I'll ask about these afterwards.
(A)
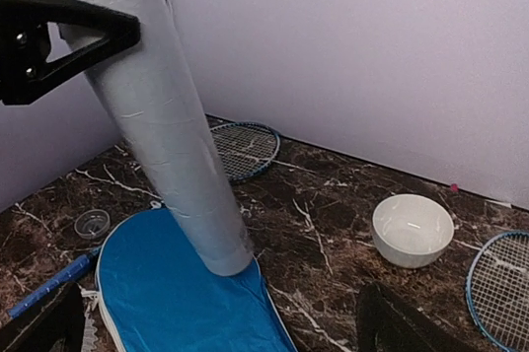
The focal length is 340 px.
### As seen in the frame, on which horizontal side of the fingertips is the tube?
left

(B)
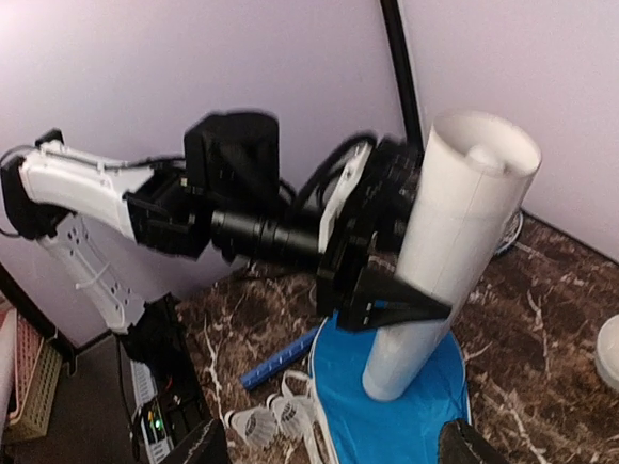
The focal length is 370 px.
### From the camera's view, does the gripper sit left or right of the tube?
left

